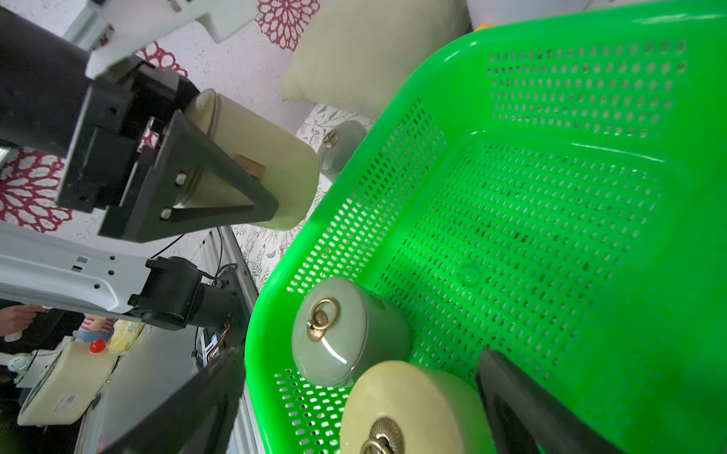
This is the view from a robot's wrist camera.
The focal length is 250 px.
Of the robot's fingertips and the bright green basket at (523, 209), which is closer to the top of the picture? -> the bright green basket at (523, 209)
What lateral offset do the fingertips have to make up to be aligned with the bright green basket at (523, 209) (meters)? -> 0.156m right
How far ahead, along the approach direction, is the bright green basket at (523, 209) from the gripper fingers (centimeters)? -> 16.3cm
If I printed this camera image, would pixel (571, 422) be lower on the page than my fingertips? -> yes
